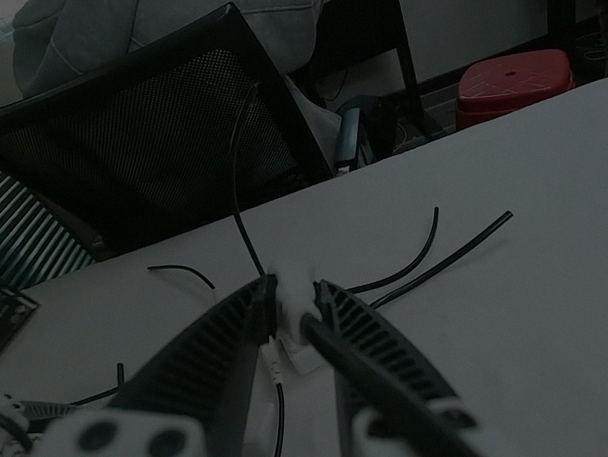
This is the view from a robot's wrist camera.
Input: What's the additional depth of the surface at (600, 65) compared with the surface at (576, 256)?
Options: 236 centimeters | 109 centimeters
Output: 109 centimeters
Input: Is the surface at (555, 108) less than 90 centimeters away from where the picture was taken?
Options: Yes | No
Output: Yes
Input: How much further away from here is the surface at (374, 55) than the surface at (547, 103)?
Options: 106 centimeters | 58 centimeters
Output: 106 centimeters
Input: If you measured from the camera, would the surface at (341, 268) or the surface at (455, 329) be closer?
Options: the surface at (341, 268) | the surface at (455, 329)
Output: the surface at (455, 329)
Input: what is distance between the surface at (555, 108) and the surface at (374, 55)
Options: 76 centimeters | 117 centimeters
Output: 117 centimeters
